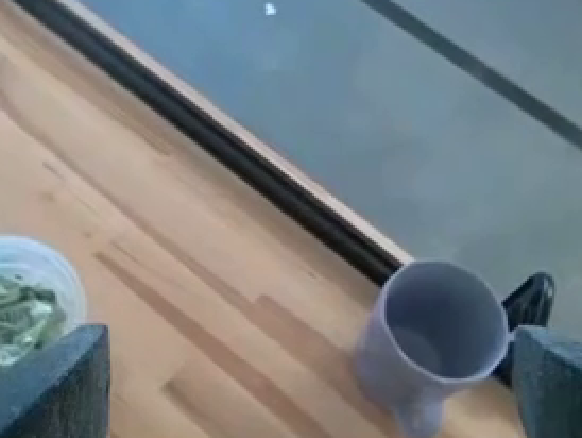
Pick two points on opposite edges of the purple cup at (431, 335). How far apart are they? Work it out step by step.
Real size ~ 11.7 cm
Opposite edges: (371, 400), (483, 280)
Size in the image = sqrt((483 - 371)**2 + (400 - 280)**2) = 164 px
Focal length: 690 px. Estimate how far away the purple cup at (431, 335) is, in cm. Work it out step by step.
Depth = focal length * real size / size in the image = 690 * 11.7 / 164 = 49.2 cm
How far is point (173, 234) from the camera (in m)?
0.56
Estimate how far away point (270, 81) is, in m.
1.81
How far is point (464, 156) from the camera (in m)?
1.79
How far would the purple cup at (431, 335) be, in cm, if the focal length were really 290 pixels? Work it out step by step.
Depth = focal length * real size / size in the image = 290 * 11.7 / 164 = 20.7 cm
